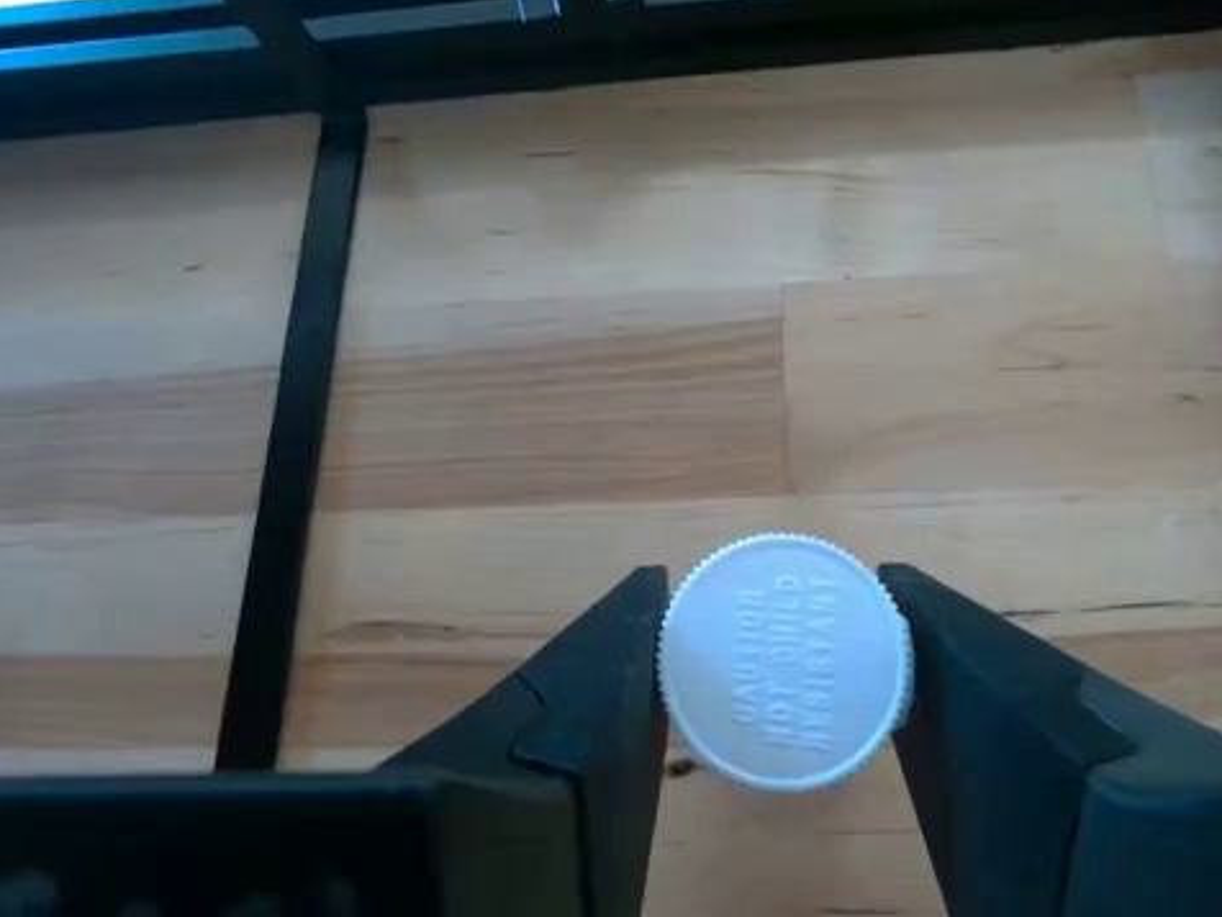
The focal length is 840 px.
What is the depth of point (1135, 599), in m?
0.146
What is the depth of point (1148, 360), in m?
0.160
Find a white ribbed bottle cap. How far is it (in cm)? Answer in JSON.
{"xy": [786, 663], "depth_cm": 8.4}
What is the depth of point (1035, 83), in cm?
18.0
